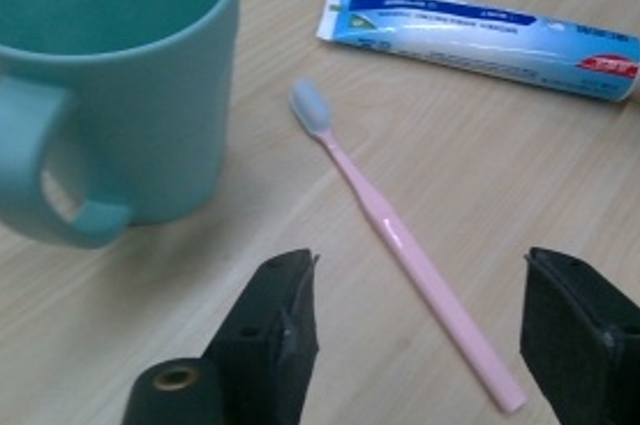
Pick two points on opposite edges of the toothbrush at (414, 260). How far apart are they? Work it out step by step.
Physical size ≈ 18.9 cm
Edge pixels: (293, 83), (516, 409)
Size in the image = √((516 - 293)² + (409 - 83)²) = 395 px
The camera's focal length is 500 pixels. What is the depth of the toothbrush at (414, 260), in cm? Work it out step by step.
Depth = focal length · physical size / size in the image = 500 · 18.9 / 395 = 23.9 cm
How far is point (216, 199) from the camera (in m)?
0.227
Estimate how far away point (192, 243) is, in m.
0.215
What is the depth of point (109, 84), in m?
0.132
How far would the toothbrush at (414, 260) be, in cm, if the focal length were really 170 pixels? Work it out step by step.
Depth = focal length · physical size / size in the image = 170 · 18.9 / 395 = 8.1 cm
